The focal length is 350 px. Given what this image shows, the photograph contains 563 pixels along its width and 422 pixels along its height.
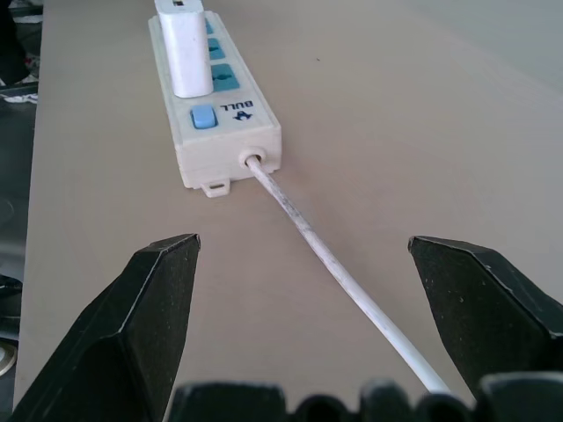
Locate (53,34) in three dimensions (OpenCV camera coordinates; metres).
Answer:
(-0.226, -0.178, 0.347)

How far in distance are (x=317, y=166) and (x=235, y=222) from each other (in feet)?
0.239

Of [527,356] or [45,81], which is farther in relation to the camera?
[45,81]

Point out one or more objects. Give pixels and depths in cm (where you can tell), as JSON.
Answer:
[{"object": "white charger", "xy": [184, 49], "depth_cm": 18.6}, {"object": "blue switch", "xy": [202, 115], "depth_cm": 19.3}, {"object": "cable", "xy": [335, 265]}, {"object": "power strip", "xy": [216, 132], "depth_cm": 19.0}]

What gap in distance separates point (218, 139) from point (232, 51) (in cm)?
9.9

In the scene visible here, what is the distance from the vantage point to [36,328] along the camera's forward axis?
160mm

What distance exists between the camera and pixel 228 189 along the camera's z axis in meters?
0.216

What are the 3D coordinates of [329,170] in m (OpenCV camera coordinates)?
(0.036, -0.028, 0.238)

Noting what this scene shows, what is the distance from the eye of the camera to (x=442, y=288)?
8.6cm

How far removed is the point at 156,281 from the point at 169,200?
15.1cm

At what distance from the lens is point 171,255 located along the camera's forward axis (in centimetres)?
8.0

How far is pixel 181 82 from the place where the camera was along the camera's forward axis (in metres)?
0.200

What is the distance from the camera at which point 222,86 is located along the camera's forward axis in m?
0.220

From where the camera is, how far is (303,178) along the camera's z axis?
9.11 inches

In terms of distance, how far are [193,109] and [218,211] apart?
6.1cm

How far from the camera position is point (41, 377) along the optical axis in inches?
2.13

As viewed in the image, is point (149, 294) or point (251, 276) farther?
point (251, 276)

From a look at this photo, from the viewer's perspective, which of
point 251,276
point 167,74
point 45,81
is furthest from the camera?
point 45,81
